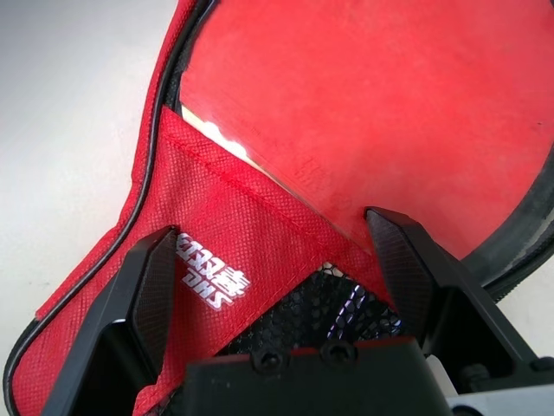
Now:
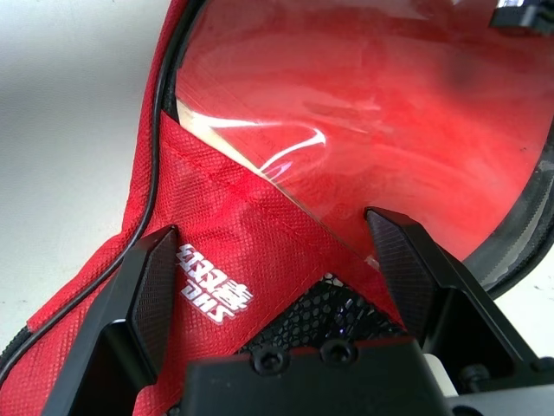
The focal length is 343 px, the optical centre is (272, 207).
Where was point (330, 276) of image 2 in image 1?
[329, 265]
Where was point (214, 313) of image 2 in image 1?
[212, 299]
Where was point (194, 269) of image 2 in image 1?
[193, 258]
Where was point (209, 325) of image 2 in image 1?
[207, 311]
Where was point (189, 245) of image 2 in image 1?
[185, 234]
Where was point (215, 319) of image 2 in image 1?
[214, 305]
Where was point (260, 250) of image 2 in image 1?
[257, 237]
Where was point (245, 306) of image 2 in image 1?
[242, 292]
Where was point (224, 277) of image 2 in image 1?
[222, 265]
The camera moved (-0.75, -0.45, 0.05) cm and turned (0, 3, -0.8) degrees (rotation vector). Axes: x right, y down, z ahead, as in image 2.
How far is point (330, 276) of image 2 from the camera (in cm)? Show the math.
Match in image 1: (329, 265)
Lens distortion: small
With the camera's turn undone = (329, 265) rotated by (0, -3, 0.8) degrees = (310, 265)
Parallax in x = 310 - 330 = -20 px
Pixels from centre = 310 - 272 = 38 px
Depth = (focal length * move right - pixels from centre * move ahead) / parallax = (343 * (-0.75) - 38 * 0.05) / (-20) = (-257.25 - 1.9) / (-20) = -259.15 / (-20) = 13.0 cm
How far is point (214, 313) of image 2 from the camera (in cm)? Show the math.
Match in image 1: (212, 299)
Lens distortion: small
With the camera's turn undone = (212, 299) rotated by (0, -3, 0.8) degrees = (192, 299)
Parallax in x = 192 - 214 = -22 px
Pixels from centre = 192 - 272 = -80 px
Depth = (focal length * move right - pixels from centre * move ahead) / parallax = (343 * (-0.75) - (-80) * 0.05) / (-22) = (-257.25 - (-4)) / (-22) = -253.25 / (-22) = 11.5 cm
